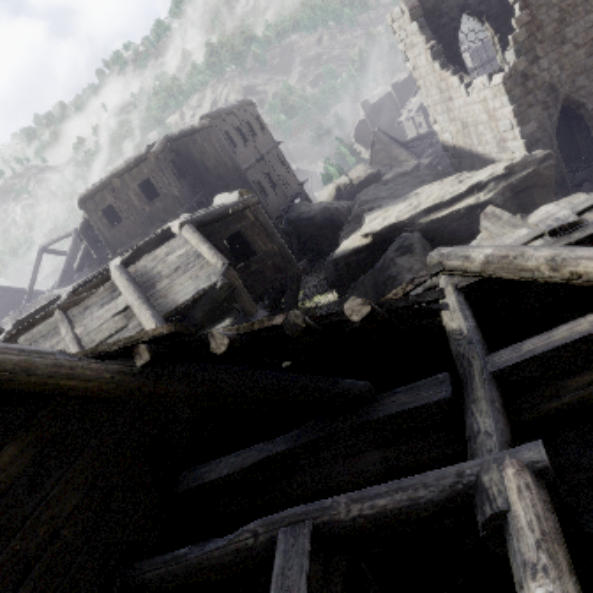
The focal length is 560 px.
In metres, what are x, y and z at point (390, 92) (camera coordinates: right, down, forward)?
(12.88, -27.42, 83.79)

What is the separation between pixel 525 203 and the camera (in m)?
20.6

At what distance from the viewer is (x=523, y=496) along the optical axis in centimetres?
419

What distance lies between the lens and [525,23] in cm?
2113

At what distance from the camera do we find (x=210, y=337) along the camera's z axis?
18.3 ft

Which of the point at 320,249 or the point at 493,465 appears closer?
the point at 493,465

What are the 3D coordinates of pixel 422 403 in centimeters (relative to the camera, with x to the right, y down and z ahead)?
(139, 122, 623)

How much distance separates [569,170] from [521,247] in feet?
75.4

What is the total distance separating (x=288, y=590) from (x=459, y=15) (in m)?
26.8

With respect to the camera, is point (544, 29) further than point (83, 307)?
Yes

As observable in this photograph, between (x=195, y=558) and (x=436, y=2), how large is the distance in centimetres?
2613

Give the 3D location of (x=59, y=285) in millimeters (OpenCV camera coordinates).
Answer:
(-16599, -556, 39211)

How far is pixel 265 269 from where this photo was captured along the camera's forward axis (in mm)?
18680

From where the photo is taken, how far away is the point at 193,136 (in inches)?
1092

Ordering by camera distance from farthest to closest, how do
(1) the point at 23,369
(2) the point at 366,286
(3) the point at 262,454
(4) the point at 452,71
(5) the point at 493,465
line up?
(4) the point at 452,71 → (2) the point at 366,286 → (3) the point at 262,454 → (1) the point at 23,369 → (5) the point at 493,465

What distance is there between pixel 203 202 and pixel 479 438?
23.5 meters

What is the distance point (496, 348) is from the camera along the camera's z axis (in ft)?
28.8

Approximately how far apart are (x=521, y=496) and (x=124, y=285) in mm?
13760

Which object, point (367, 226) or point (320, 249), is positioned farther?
point (320, 249)

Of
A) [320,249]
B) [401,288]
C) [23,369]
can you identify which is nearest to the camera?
[23,369]

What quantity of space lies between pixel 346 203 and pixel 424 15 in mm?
8748

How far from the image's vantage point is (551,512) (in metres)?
4.12

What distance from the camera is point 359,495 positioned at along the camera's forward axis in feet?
17.0
